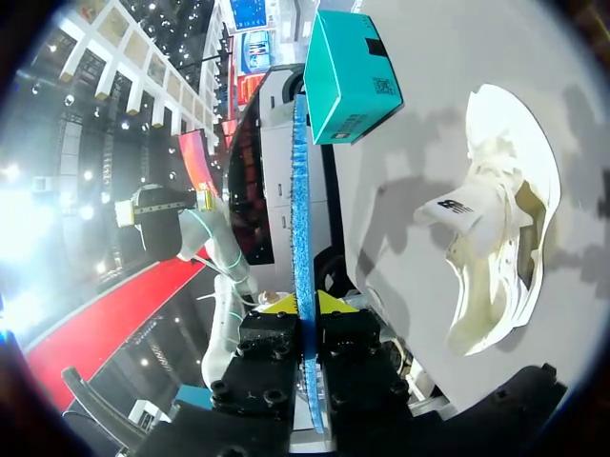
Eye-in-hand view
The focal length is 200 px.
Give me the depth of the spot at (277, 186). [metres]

2.54 m

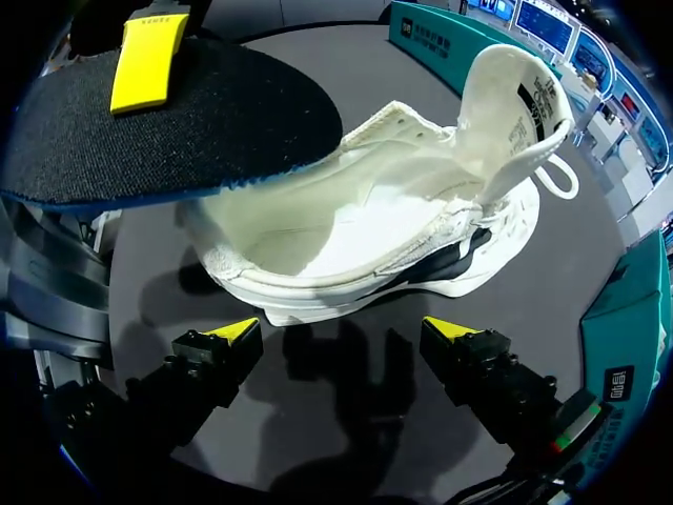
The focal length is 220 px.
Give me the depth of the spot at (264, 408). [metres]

0.14 m

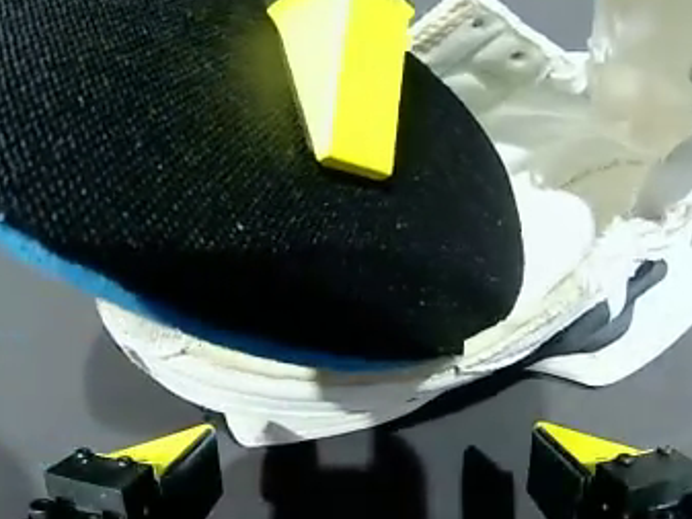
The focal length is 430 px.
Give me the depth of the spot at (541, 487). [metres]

0.10 m

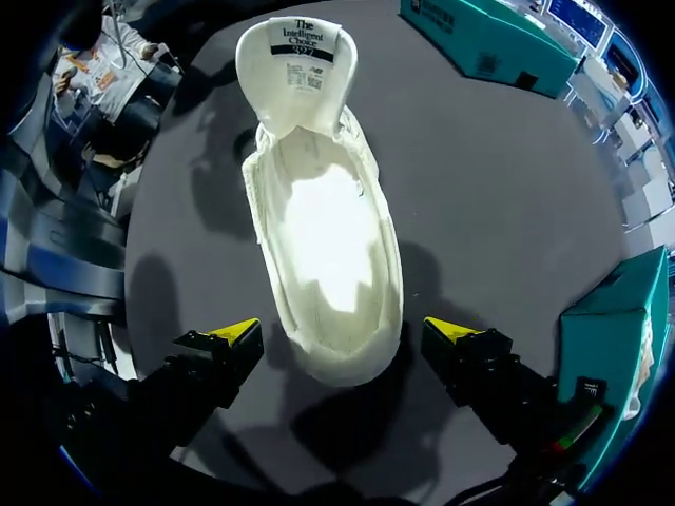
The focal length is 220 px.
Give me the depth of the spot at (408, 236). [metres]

0.21 m

